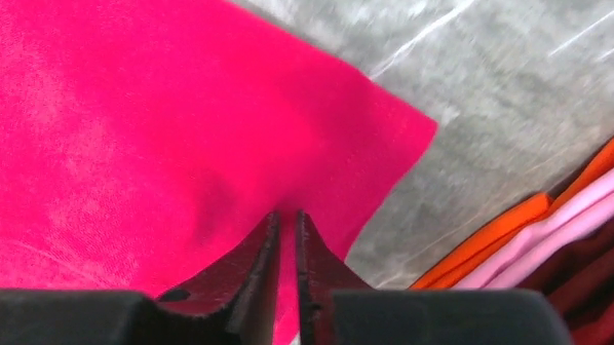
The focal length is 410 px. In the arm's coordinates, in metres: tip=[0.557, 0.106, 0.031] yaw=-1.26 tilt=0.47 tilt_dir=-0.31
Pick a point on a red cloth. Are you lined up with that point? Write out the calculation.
Red cloth: pixel (144, 116)
Spot straight below the gripper: (281, 205)
Offset right in the picture ~ -0.043 m
Offset up in the picture ~ 0.041 m
Picture right, in the arm's axes = (cos(yaw), sin(yaw)) = (cos(-1.26), sin(-1.26)) = (0.306, -0.952)
Picture up, in the arm's axes = (-sin(yaw), cos(yaw)) = (0.952, 0.306)
Move = offset right * picture right + offset up * picture up = -0.043 * (0.306, -0.952) + 0.041 * (0.952, 0.306) = (0.026, 0.053) m
New position = tip + move = (0.557, 0.106) + (0.026, 0.053) = (0.583, 0.159) m
Distance to move = sqrt(0.026**2 + 0.053**2) = 0.059 m
Lined up (within 0.02 m)? 0.059 >= 0.02, so no
